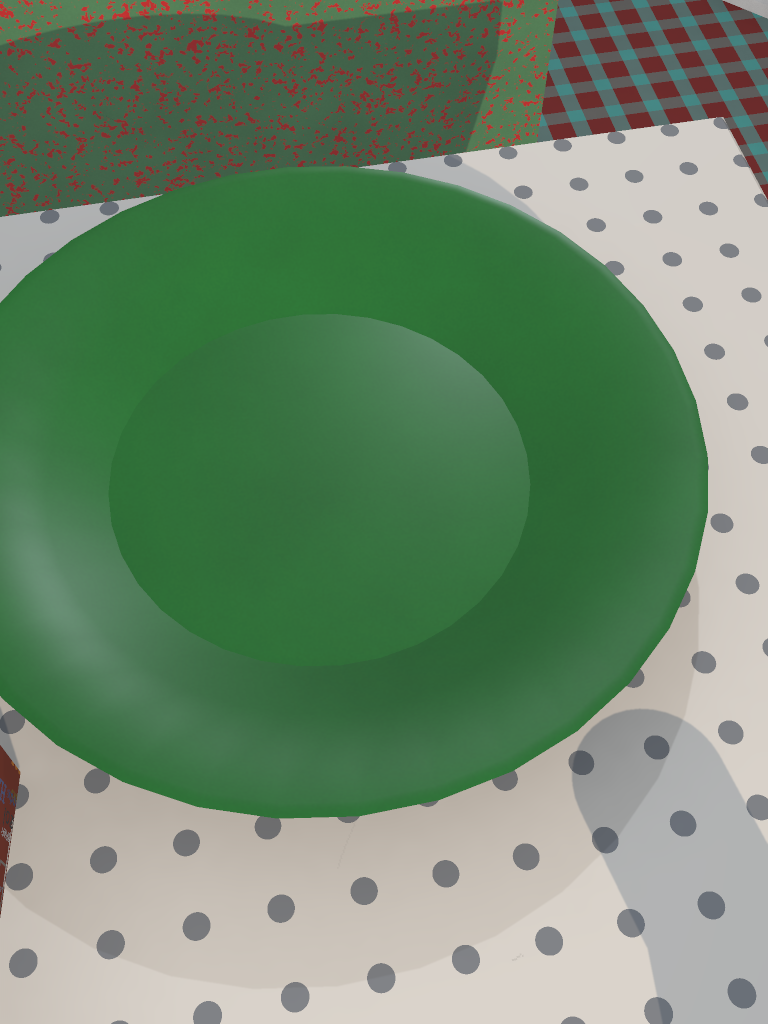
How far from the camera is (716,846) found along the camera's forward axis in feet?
0.811

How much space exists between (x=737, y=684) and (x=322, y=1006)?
0.115 meters

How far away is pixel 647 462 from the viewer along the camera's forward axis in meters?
0.279

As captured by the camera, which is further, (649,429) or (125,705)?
(649,429)

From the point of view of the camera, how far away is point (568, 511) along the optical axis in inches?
11.06

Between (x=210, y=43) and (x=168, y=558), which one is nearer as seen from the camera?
(x=168, y=558)

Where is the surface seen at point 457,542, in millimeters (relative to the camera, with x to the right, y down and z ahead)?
(18, 7, 281)

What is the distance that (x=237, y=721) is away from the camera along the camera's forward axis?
0.814 ft

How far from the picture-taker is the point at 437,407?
0.302m

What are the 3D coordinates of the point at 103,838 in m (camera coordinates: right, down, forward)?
(-0.059, 0.069, 0.247)

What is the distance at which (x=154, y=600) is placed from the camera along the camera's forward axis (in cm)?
27.2

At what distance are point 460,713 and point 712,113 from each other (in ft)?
4.232

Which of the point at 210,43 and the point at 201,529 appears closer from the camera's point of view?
the point at 201,529

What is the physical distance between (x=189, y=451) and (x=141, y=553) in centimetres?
3.1

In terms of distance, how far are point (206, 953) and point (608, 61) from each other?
1.381 meters

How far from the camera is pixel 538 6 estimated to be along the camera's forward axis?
1.753 feet

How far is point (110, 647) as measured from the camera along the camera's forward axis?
0.847 ft
